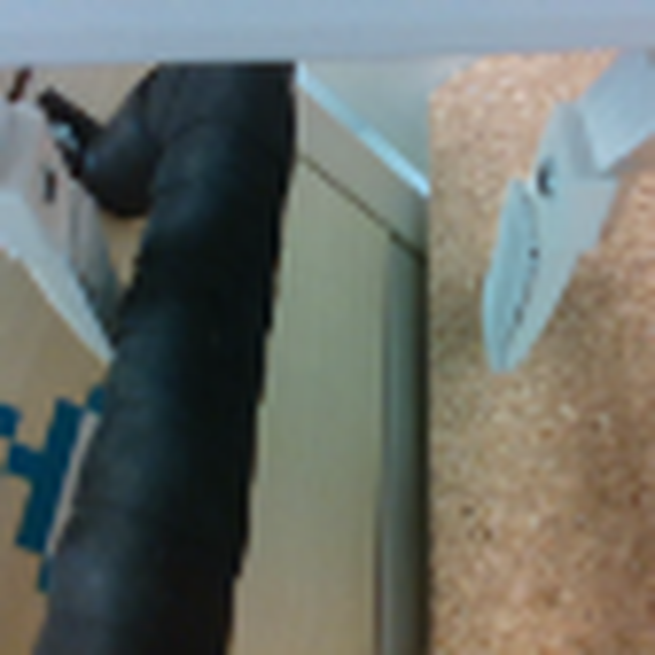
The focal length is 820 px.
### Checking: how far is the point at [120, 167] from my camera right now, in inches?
9 in, roughly.

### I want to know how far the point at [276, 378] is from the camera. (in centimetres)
About 28 cm.

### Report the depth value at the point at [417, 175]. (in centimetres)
The point at [417, 175] sits about 40 cm away.

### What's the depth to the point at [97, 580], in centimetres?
Roughly 12 cm.

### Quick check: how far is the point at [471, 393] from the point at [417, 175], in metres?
Around 0.14 m, point to point.

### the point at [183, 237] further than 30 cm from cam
No

